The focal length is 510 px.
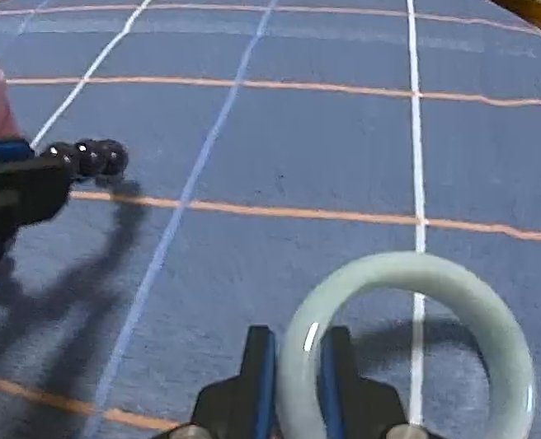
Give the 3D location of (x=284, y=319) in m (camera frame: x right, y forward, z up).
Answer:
(0.004, 0.160, -0.032)

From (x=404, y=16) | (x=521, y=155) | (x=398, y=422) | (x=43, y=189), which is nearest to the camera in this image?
(x=398, y=422)

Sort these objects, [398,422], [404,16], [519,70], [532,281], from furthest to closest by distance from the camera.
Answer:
1. [404,16]
2. [519,70]
3. [532,281]
4. [398,422]

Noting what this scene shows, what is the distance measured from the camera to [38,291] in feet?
0.556

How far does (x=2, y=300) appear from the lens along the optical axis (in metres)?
0.167

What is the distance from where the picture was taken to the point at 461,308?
0.436 feet

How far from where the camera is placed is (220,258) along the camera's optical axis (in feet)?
0.587

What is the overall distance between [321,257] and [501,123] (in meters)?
0.120

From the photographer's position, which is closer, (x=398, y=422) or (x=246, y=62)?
(x=398, y=422)

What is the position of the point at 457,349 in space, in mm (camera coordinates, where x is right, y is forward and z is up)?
(58, 146, -41)

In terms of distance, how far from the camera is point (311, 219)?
0.190m

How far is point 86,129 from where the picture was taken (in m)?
0.238

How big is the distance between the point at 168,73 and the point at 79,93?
0.168ft

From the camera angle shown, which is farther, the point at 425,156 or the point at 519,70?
the point at 519,70

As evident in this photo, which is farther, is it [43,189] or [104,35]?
[104,35]

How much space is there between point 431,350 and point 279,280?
0.183 ft

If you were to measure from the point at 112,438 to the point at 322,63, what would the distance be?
21.2 cm

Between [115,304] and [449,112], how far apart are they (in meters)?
0.174

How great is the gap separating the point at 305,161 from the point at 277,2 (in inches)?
6.40

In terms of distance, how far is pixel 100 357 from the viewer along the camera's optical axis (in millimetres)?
151

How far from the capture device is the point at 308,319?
122mm

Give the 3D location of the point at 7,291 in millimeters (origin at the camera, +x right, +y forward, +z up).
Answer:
(-98, 169, -27)

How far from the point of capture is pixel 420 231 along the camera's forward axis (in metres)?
0.182
